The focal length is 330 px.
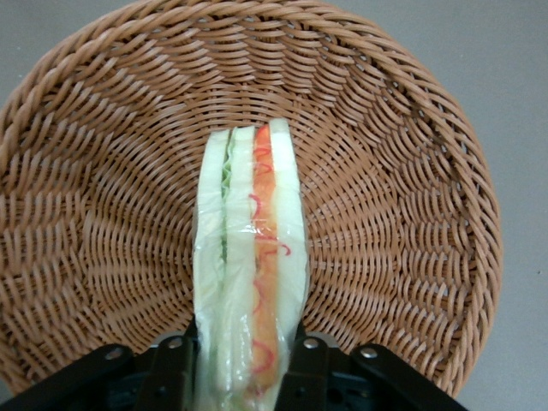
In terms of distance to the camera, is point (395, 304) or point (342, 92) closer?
point (342, 92)

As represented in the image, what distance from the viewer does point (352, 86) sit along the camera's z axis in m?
0.188

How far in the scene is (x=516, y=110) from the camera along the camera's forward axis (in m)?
0.230

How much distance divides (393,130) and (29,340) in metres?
0.248

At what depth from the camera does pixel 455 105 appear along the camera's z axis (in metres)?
0.170

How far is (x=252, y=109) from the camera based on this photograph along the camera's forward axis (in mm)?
210

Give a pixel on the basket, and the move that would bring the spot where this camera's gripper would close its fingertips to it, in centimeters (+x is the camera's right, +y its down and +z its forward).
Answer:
[402, 215], offset (9.5, -4.9, 5.5)

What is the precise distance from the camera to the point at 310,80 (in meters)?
0.200

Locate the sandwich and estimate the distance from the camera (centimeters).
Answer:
[251,282], 13.8 centimeters

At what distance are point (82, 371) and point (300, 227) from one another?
95mm

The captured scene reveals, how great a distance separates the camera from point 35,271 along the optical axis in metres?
0.201

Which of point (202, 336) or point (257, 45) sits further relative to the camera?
point (257, 45)

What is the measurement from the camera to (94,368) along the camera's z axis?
0.332 ft

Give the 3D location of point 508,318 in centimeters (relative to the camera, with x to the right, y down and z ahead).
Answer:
(17.4, 8.1, 24.8)

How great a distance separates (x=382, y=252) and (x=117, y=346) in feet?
0.548

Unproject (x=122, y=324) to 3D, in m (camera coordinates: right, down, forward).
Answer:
(-0.106, 0.079, 0.226)

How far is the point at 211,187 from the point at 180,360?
80 millimetres

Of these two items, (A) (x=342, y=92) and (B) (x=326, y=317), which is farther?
(B) (x=326, y=317)

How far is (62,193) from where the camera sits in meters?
0.207
